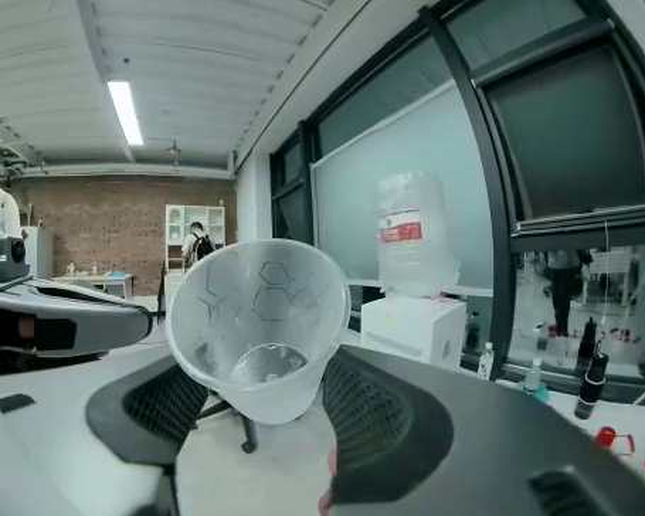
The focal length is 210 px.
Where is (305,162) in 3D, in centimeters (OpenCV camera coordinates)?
(-16.0, -107.3, 227.9)

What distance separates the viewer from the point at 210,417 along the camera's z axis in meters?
1.026

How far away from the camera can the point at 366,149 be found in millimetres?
1678

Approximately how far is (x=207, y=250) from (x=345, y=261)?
169.5 cm

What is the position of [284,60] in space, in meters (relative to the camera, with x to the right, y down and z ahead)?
(-0.261, -1.918, 1.594)

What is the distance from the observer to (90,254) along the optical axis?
209.6 centimetres

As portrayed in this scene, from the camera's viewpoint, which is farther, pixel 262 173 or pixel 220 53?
pixel 262 173

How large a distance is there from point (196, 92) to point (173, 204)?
1.917 meters

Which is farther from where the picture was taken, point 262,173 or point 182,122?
point 262,173

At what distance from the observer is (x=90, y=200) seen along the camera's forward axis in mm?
2067

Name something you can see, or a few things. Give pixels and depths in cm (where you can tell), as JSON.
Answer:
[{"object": "clear plastic cup", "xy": [261, 326]}, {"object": "dispenser", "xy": [431, 323], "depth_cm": 62.1}]

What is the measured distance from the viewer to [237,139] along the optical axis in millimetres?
2848

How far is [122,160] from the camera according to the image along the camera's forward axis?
7.654 ft

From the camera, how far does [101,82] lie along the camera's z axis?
2.986ft

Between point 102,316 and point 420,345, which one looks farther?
point 420,345

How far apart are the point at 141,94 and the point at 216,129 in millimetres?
1166

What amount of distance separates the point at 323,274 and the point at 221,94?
2.754 metres

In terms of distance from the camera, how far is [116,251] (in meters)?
2.366
